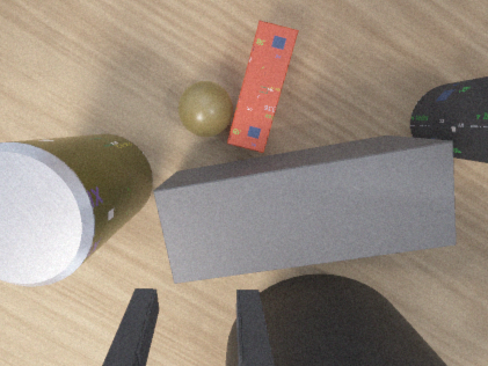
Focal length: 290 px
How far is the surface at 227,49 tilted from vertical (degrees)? 90
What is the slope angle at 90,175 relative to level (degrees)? 90
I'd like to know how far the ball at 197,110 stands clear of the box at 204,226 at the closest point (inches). 1
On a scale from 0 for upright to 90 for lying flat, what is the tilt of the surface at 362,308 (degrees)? 1
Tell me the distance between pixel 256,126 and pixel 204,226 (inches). 3
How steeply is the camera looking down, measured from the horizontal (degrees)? 78
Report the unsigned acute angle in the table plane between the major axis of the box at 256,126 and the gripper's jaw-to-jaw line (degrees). 76
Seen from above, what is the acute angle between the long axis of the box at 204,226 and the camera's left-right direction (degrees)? 9
